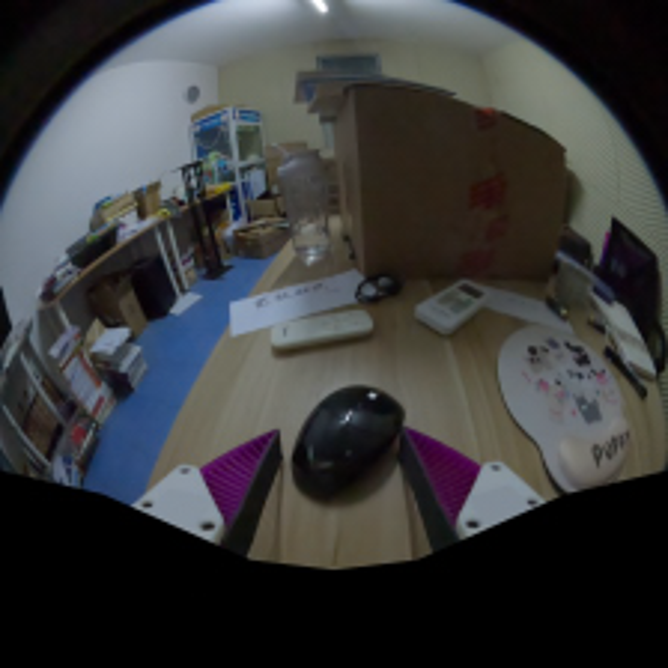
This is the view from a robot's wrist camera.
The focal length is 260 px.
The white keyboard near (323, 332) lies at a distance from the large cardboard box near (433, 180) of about 26.3 cm.
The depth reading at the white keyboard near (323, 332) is 29.9 cm.
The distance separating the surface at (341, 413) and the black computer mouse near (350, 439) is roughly 2.1 cm.
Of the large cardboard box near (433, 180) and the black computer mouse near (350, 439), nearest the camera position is the black computer mouse.
